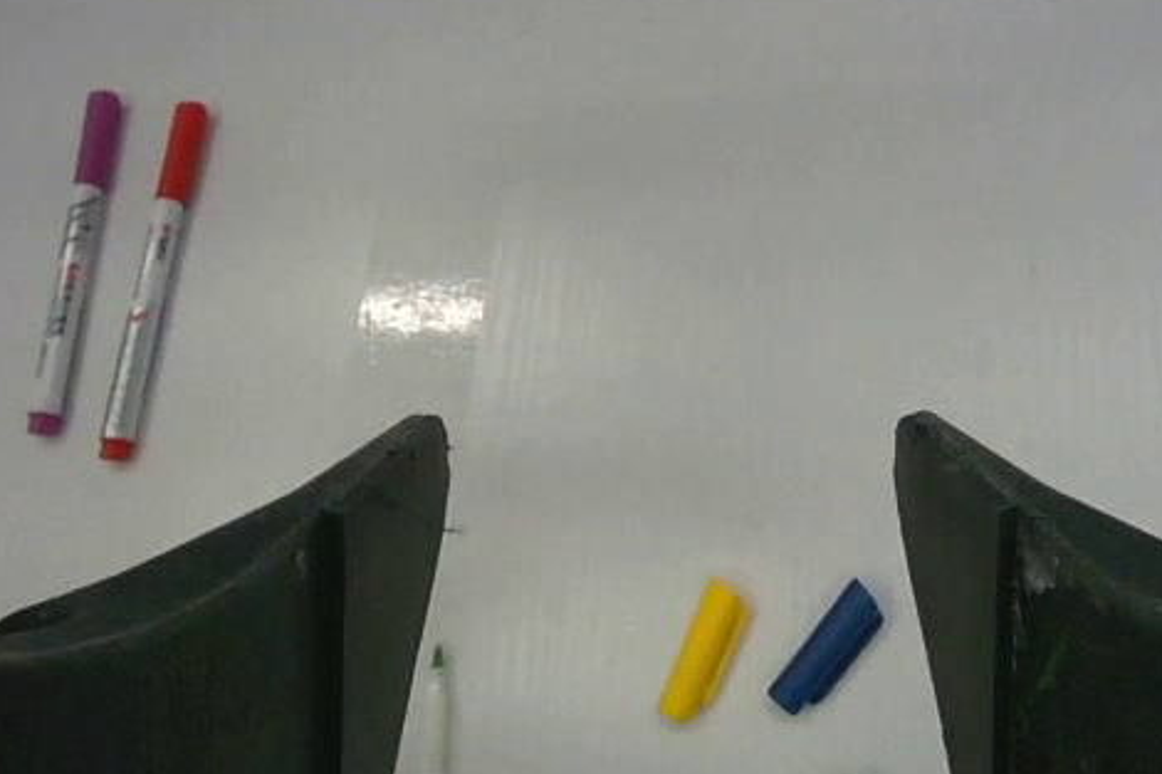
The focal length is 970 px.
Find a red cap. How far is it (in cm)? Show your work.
Pixel: (191, 122)
Edge pixels: (174, 199), (195, 102)
Apparent span = sqrt((195 - 174)^2 + (199 - 102)^2) = 99 px
Real span ≈ 4.0 cm
Distance from the camera = focal length * real span / apparent span = 970 * 4.0 / 99 = 39.2 cm
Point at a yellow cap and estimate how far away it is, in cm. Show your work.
Pixel: (705, 654)
Edge pixels: (679, 724), (733, 588)
Apparent span = sqrt((733 - 679)^2 + (724 - 588)^2) = 146 px
Real span ≈ 4.2 cm
Distance from the camera = focal length * real span / apparent span = 970 * 4.2 / 146 = 27.9 cm
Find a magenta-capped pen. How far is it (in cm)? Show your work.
Pixel: (102, 114)
Edge pixels: (43, 436), (109, 91)
Apparent span = sqrt((109 - 43)^2 + (436 - 91)^2) = 351 px
Real span ≈ 14.1 cm
Distance from the camera = focal length * real span / apparent span = 970 * 14.1 / 351 = 39.0 cm
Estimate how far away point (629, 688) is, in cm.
29.2
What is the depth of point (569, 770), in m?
0.288
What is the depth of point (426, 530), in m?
0.138
